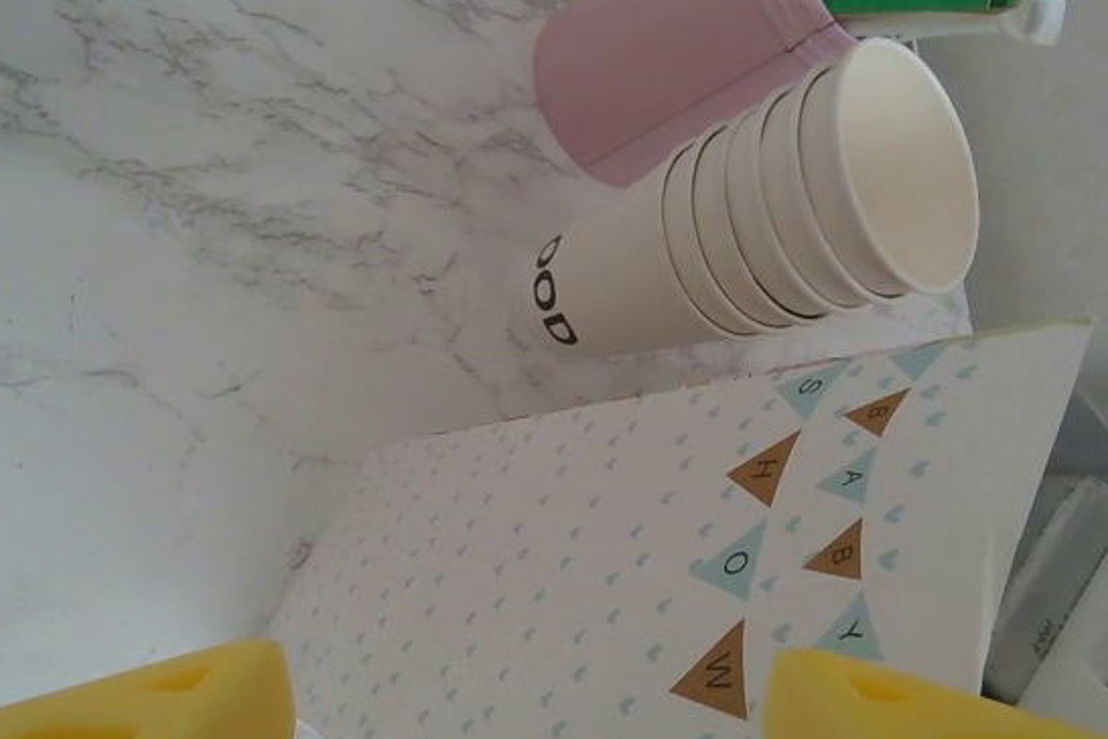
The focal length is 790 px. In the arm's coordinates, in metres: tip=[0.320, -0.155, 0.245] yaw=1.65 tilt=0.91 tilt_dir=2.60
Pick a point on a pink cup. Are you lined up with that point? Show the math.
Pink cup: at (668, 47)
Spot straight below the gripper: (138, 617)
Offset right in the picture ≈ 0.179 m
Offset up in the picture ≈ 0.255 m
Picture right, in the arm's axes = (cos(yaw), sin(yaw)) = (cos(1.65), sin(1.65)) = (-0.079, 0.997)
Picture up, in the arm's axes = (-sin(yaw), cos(yaw)) = (-0.997, -0.079)
Move = offset right * picture right + offset up * picture up = 0.179 * (-0.079, 0.997) + 0.255 * (-0.997, -0.079) = (-0.268, 0.158) m
Goal = tip + move = (0.320, -0.155) + (-0.268, 0.158) = (0.052, 0.003) m
Length of the move = sqrt((-0.268)^2 + 0.158^2) = 0.311 m
Lined up (within 0.02 m)? 0.311 >= 0.02, so no
